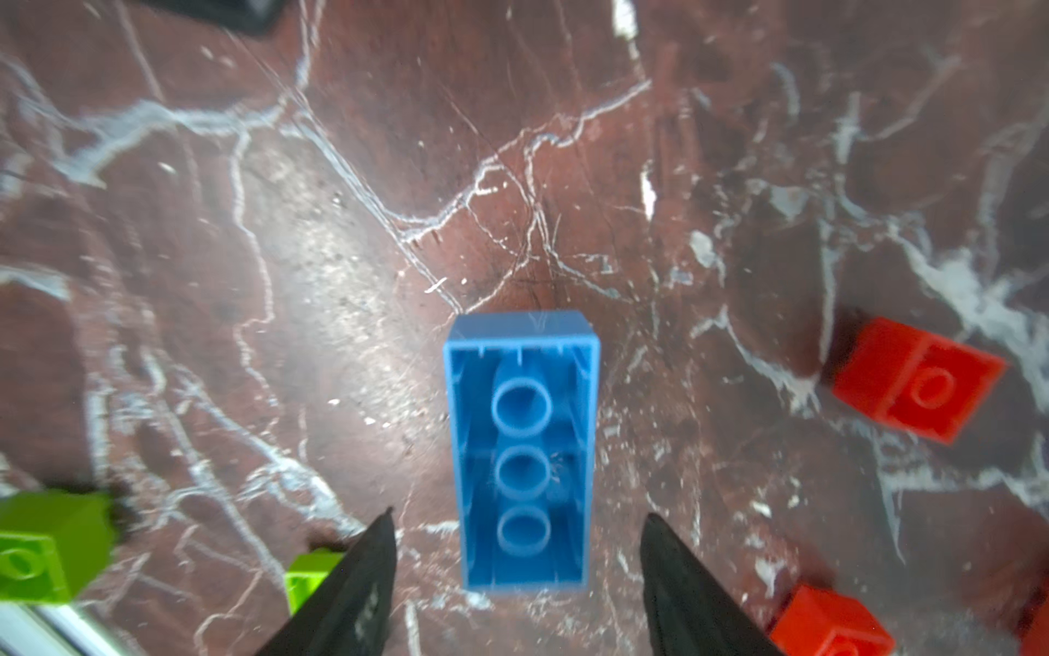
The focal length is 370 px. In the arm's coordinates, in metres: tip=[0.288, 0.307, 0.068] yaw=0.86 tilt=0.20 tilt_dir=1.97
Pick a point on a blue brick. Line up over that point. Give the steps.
Blue brick: at (523, 449)
Spot straight below the gripper: (519, 531)
Offset right in the image ≈ 0.000 m
Offset up in the image ≈ 0.025 m
Image right, in the arm's axes = (cos(yaw), sin(yaw)) = (cos(0.86), sin(0.86)) = (0.652, 0.758)
Image up, in the arm's axes = (-sin(yaw), cos(yaw)) = (-0.758, 0.652)
Move = offset right × image right + offset up × image up = 0.000 × (0.652, 0.758) + 0.025 × (-0.758, 0.652) = (-0.019, 0.016) m
Goal = tip + move = (0.288, 0.307) + (-0.019, 0.016) = (0.269, 0.323) m
Distance to move = √((-0.019)² + 0.016²) = 0.025 m
Already lined up (within 0.02 m)? 0.025 ≥ 0.02, so no
